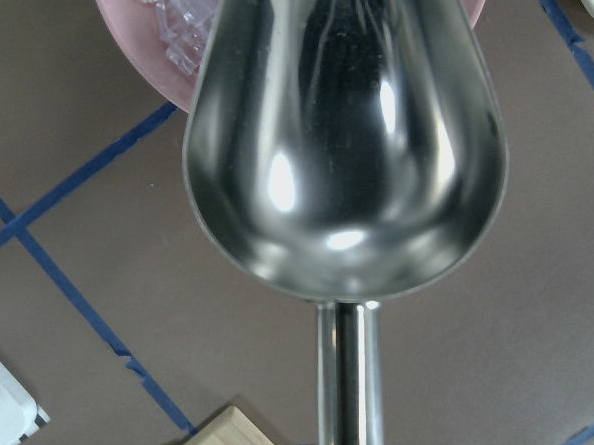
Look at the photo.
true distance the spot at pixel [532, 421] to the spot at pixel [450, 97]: 0.343 metres
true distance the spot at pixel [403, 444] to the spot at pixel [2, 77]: 0.403 metres
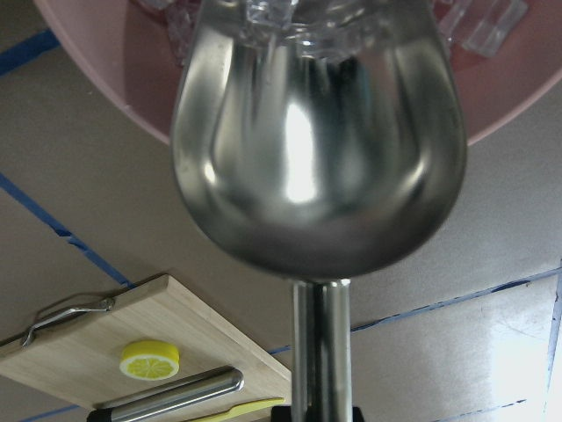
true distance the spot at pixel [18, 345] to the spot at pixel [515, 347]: 0.604 metres
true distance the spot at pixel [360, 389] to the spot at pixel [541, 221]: 0.360 metres
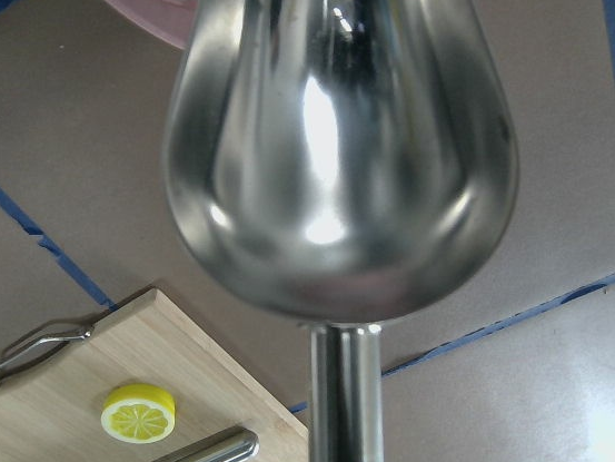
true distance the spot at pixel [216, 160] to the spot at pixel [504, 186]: 0.063 metres
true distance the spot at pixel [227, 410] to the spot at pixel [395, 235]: 0.398 metres
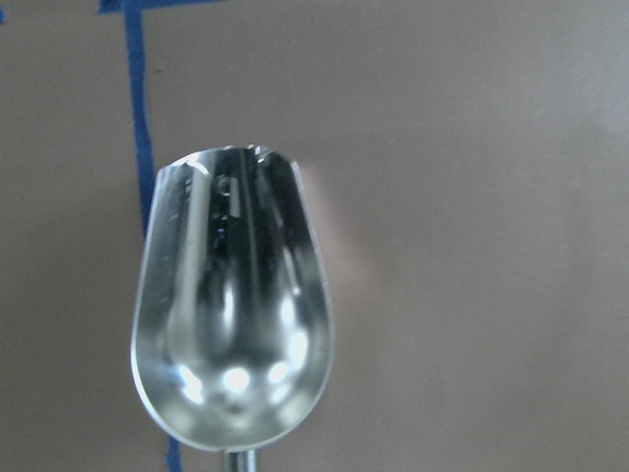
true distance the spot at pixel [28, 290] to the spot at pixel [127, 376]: 0.076 metres
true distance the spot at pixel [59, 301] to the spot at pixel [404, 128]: 0.220 metres
